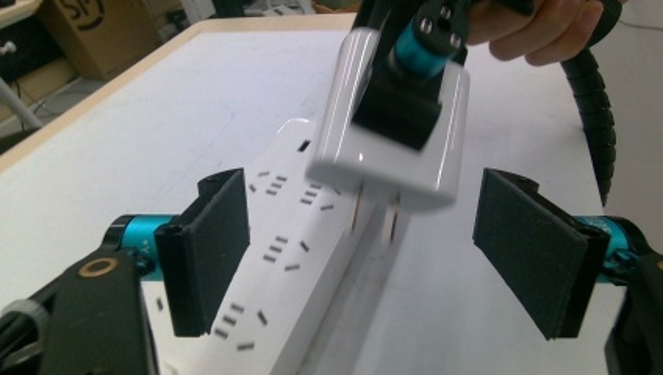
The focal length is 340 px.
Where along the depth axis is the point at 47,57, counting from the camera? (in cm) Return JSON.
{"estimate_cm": 207}
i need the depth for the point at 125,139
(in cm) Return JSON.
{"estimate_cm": 34}
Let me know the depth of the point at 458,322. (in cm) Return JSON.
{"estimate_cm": 17}
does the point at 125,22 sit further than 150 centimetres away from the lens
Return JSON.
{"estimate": true}
